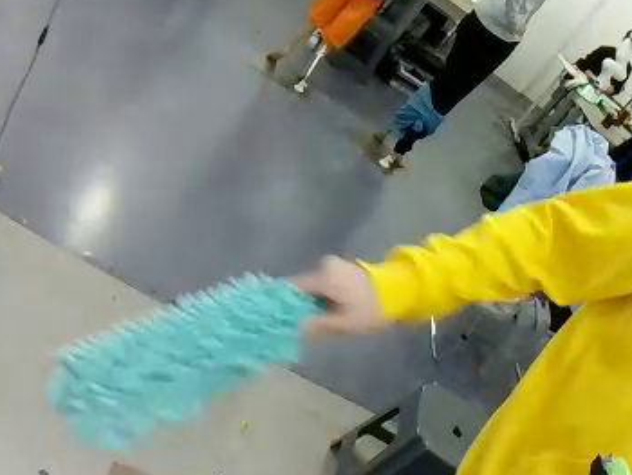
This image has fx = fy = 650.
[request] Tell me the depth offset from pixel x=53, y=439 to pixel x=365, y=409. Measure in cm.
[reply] 72
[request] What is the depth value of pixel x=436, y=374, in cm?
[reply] 258
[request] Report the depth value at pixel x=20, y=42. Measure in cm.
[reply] 280
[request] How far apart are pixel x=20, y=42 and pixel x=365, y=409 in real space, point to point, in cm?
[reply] 228
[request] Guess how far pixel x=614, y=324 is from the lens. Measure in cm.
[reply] 69
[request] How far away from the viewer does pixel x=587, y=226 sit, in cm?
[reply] 66
